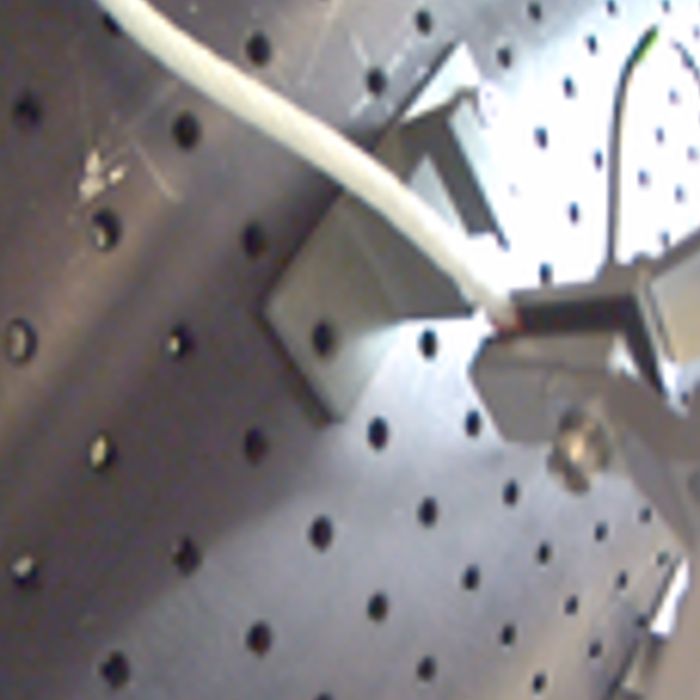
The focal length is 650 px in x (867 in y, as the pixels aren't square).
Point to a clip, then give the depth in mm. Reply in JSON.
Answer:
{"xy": [365, 279], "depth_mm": 159}

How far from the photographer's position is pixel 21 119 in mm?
132

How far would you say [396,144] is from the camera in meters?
0.16

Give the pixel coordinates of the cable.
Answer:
[303, 132]

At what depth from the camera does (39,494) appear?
117 millimetres

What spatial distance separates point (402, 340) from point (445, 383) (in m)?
0.02

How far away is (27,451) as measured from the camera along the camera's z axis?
11.6 cm

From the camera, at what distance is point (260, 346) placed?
146 mm

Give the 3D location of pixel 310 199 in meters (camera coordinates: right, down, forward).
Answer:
(-0.010, -0.027, 0.153)

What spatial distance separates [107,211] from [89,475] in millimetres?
41

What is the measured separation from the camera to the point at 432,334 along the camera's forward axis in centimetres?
17.8

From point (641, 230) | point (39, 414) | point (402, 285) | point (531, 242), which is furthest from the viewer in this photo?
point (641, 230)

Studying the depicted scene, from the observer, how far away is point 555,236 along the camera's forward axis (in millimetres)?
209

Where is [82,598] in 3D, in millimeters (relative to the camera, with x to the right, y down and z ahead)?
(-55, 38, 122)

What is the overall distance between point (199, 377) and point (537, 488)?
0.12 meters

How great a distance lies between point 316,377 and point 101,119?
0.07 meters

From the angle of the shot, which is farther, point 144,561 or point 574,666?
point 574,666

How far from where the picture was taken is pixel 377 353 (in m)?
0.16

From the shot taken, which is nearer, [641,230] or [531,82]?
[531,82]
